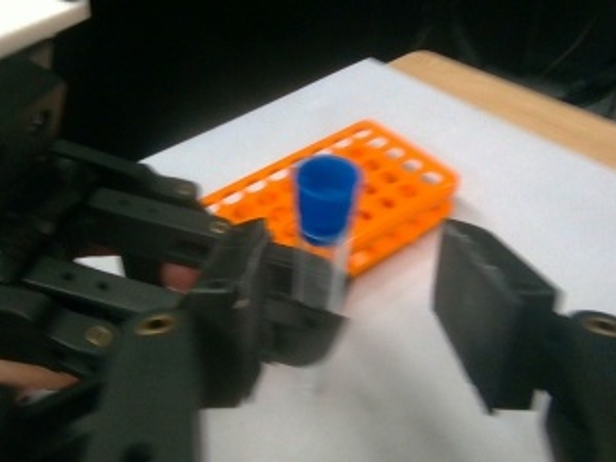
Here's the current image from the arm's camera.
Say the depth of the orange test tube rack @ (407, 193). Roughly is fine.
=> 13 inches
